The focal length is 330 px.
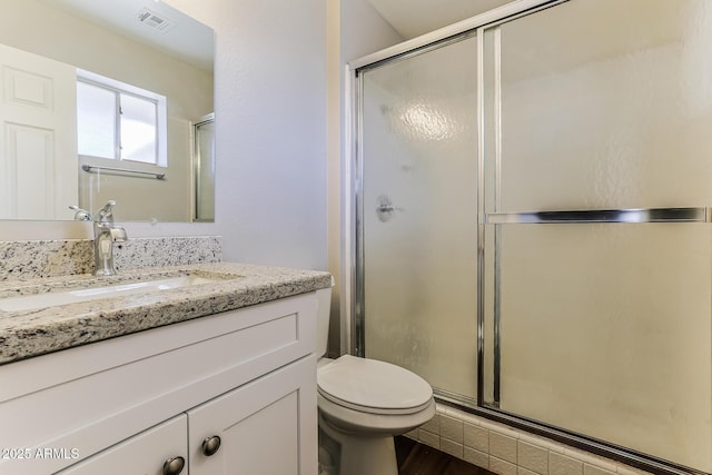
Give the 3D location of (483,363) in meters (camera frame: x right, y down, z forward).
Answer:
(0.60, 0.59, 1.58)

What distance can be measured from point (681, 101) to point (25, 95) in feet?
6.56

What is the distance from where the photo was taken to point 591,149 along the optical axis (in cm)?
135

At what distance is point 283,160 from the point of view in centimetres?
145

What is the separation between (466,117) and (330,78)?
716 millimetres

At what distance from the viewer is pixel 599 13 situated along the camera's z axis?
1.35 metres

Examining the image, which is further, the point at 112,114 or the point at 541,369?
the point at 541,369

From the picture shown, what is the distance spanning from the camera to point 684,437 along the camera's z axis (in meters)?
1.19

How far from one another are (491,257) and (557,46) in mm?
968

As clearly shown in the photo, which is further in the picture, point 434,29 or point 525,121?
point 434,29

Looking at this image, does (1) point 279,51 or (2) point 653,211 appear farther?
(1) point 279,51

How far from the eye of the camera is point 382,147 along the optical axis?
183cm

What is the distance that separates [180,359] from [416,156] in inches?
60.6

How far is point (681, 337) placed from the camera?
1228 millimetres

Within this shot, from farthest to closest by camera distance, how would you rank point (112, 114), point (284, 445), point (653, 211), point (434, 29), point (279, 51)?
point (434, 29) → point (279, 51) → point (653, 211) → point (112, 114) → point (284, 445)

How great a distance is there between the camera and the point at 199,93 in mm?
1173

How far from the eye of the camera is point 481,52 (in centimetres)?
153

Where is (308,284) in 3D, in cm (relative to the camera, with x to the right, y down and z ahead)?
(-12, 11, 82)

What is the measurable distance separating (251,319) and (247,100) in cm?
97

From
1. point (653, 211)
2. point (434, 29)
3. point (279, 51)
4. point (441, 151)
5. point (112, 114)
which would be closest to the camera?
point (112, 114)

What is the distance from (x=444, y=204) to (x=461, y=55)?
0.72 m

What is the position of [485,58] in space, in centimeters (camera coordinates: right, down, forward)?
(59, -82, 153)

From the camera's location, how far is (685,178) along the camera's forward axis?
1.21 metres
